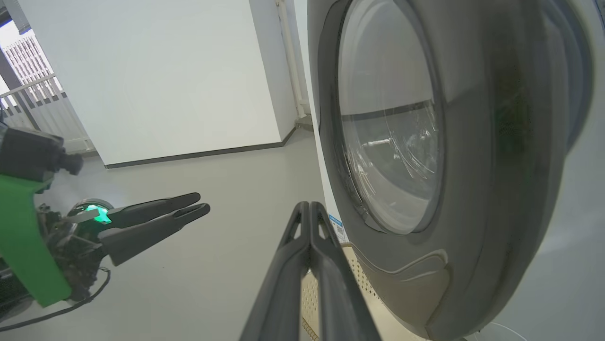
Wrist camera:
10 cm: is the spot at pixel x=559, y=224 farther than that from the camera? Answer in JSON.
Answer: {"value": true}
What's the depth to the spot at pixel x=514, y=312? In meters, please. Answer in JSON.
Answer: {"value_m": 0.315}
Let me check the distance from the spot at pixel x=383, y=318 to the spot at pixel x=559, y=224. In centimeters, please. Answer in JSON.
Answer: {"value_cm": 37.5}
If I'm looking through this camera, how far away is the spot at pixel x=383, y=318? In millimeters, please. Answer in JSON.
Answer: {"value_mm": 491}
